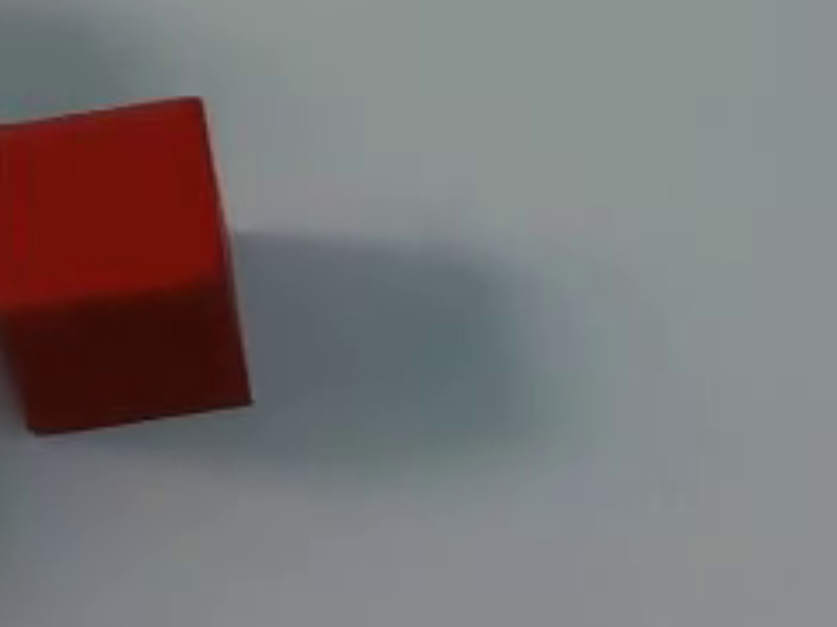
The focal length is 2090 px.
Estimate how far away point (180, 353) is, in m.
0.44
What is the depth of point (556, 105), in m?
0.51
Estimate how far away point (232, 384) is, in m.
0.45
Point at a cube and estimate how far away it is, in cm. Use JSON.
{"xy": [108, 263], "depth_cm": 42.3}
